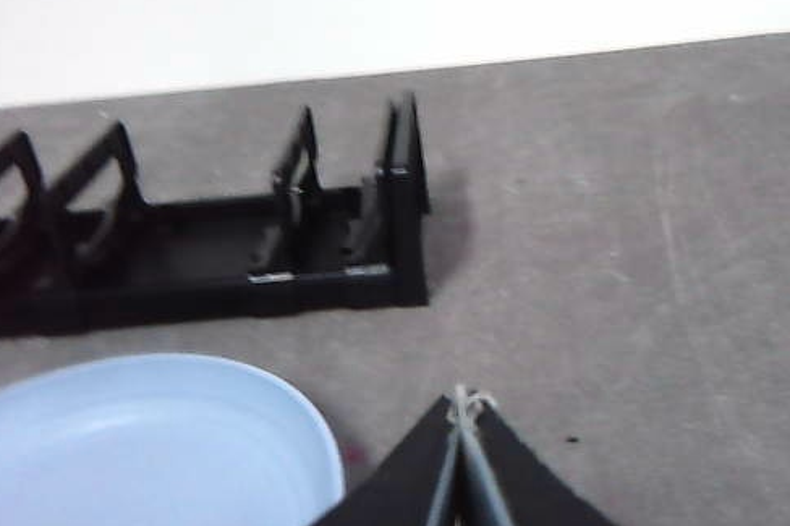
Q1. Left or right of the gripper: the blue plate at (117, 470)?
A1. That's left.

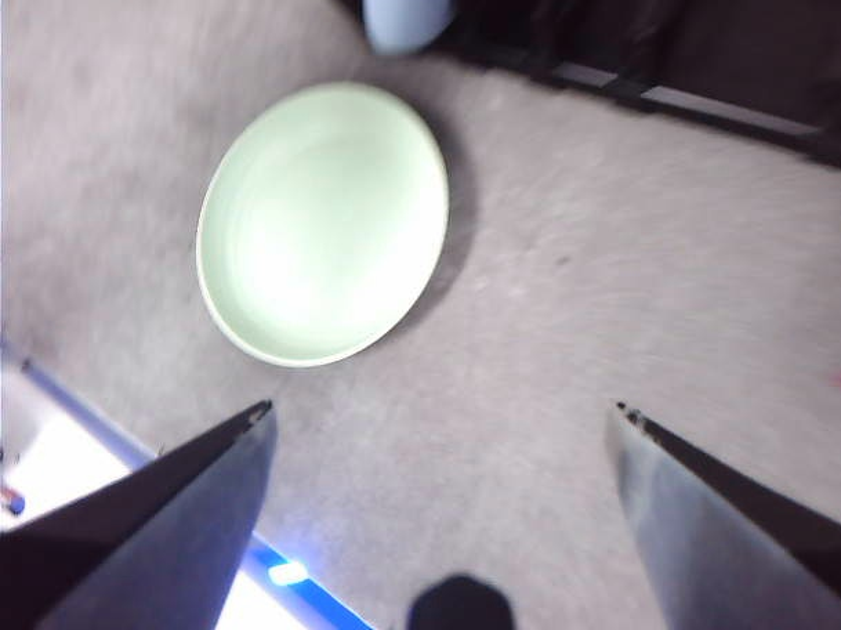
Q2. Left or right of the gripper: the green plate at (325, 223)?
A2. That's left.

